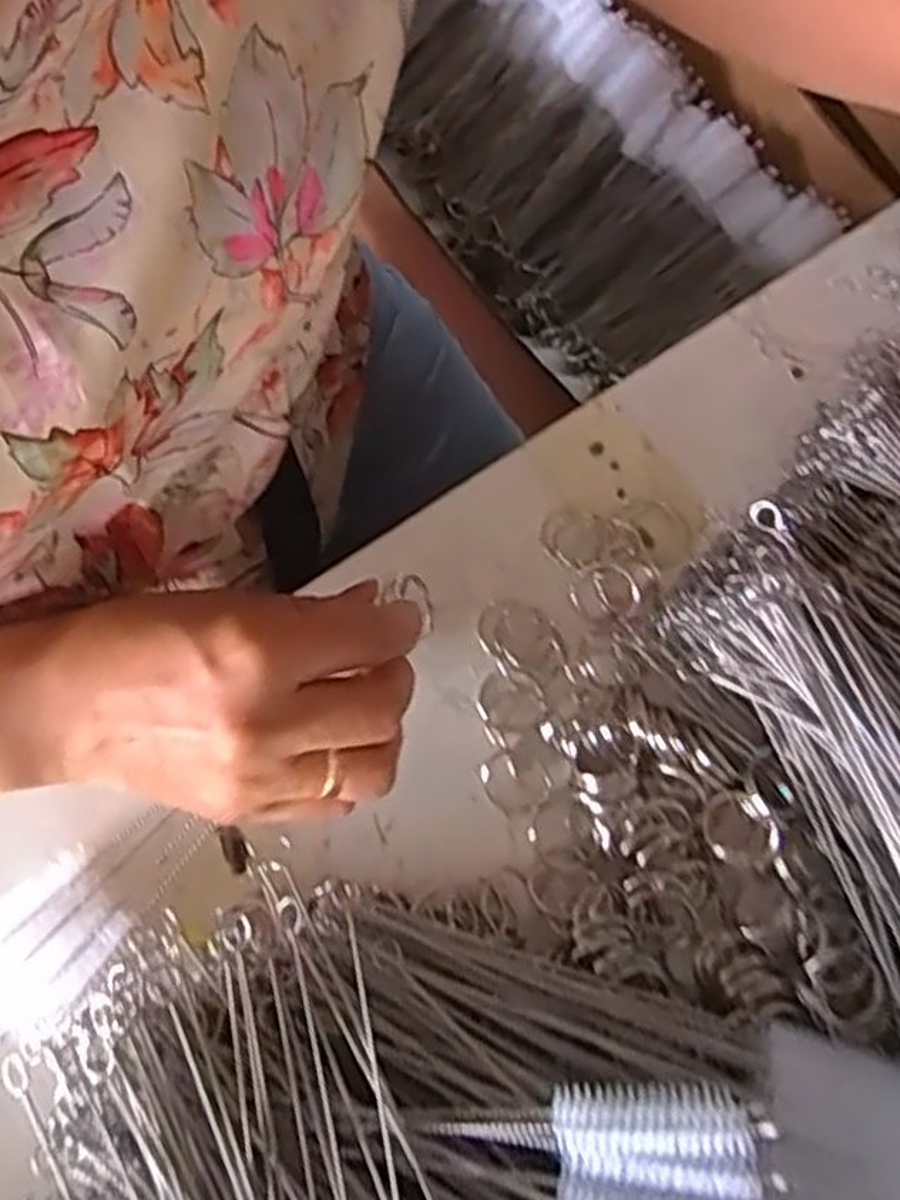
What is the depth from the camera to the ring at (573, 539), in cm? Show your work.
Edges: (540, 536), (615, 536)
Actual size across the view ≈ 3.0 cm
Size in the image = 615 - 540 = 75 px
Focal length ≈ 940 px
Distance = focal length × actual size / size in the image = 940 × 3.0 / 75 = 37.6 cm
